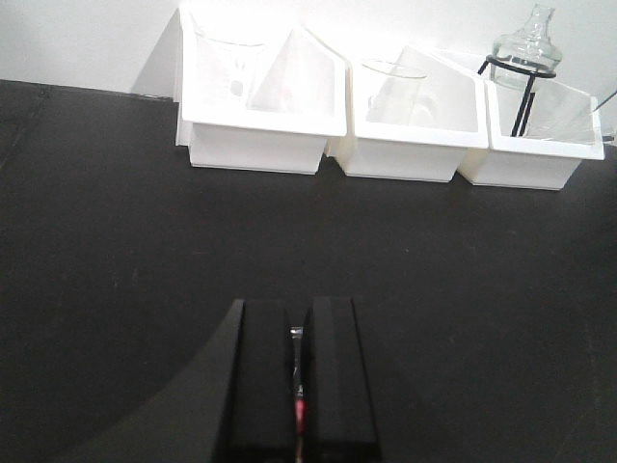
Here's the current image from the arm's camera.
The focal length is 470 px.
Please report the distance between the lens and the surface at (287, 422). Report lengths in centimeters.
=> 7.5 centimeters.
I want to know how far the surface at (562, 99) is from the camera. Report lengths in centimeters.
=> The depth is 59.3 centimeters.
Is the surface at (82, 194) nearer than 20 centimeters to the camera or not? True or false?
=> False
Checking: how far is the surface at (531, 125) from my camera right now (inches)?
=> Maybe 24.5 inches.
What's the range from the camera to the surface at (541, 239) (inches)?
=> 18.3 inches from the camera.
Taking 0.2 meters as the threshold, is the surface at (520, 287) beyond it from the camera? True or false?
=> True
